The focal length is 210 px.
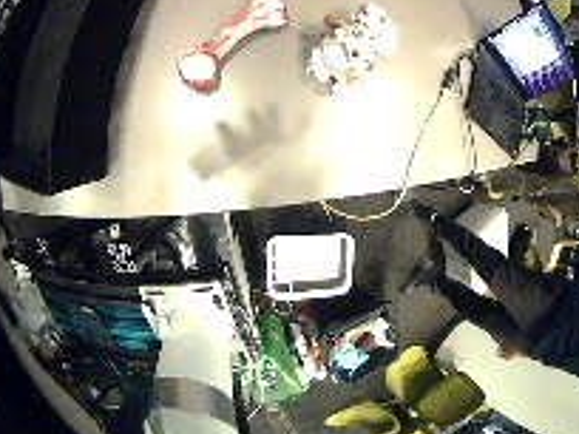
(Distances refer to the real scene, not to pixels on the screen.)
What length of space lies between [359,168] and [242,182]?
0.199 meters

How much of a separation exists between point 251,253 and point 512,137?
3.967ft

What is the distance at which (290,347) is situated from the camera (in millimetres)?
1192

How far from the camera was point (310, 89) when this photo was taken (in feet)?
0.994

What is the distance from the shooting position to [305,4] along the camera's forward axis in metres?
0.249

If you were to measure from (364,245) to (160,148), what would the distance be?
114.4 centimetres

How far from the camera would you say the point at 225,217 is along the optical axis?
0.709 m

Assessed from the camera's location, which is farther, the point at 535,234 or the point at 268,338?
the point at 535,234

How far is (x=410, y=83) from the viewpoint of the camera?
1.045ft

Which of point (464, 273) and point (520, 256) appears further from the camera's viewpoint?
point (520, 256)

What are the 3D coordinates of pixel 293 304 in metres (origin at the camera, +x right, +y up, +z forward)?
(0.006, -0.515, 1.261)

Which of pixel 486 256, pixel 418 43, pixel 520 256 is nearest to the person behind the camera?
pixel 418 43

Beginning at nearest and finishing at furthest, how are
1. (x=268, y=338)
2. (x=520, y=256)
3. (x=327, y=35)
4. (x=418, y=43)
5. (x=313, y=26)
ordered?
(x=327, y=35), (x=313, y=26), (x=418, y=43), (x=268, y=338), (x=520, y=256)

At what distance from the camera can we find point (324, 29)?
270 mm

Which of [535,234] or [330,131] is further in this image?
[535,234]

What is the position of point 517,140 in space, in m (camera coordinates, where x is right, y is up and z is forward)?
(0.739, 0.205, 0.401)

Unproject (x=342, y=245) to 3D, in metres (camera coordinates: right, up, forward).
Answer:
(0.249, -0.145, 1.038)

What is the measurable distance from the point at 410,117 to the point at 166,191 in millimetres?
459

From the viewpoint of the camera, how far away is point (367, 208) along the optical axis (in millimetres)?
1158

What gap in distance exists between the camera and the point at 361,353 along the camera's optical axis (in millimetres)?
1127

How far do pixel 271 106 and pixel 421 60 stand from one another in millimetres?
338

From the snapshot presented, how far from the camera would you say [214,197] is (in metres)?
0.336

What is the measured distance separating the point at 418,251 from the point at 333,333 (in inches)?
32.18
